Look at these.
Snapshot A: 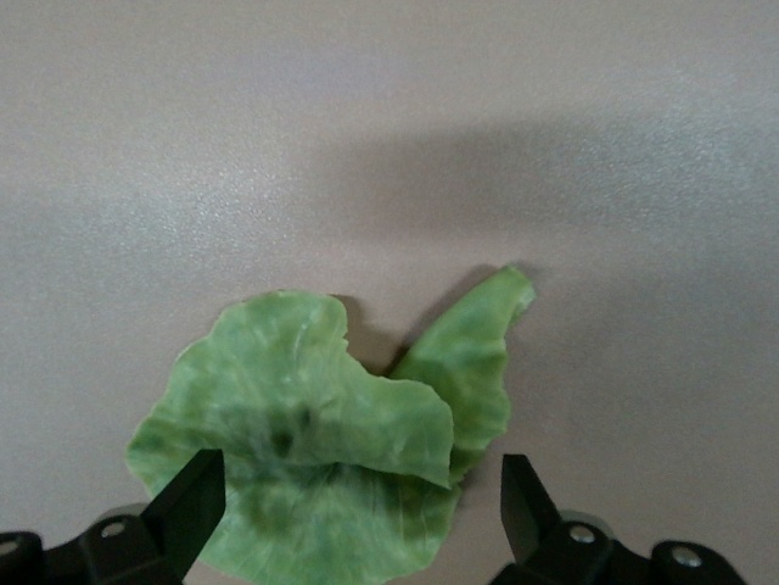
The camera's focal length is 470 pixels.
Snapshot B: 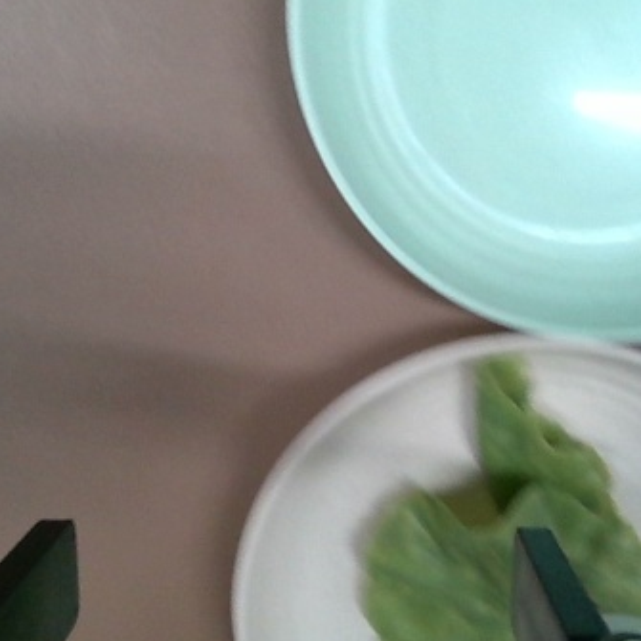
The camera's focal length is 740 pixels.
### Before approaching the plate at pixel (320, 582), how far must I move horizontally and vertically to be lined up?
0.2 centimetres right, 5.4 centimetres down

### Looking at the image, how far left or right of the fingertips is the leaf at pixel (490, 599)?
6.3 centimetres right

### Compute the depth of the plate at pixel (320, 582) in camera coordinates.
26.4 centimetres

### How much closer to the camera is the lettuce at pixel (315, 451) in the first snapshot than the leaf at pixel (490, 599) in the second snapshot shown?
11.3 centimetres

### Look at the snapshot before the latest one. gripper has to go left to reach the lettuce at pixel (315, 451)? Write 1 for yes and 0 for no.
1

